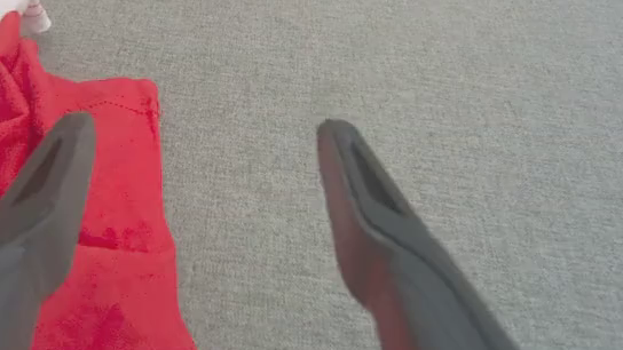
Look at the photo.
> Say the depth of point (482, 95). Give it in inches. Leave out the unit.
10.7
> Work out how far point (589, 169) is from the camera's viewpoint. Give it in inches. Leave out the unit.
10.1
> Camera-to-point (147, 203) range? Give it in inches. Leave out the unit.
7.3
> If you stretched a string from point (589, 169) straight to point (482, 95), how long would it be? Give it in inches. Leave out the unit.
1.9
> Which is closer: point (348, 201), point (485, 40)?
point (348, 201)
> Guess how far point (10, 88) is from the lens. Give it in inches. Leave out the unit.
6.9
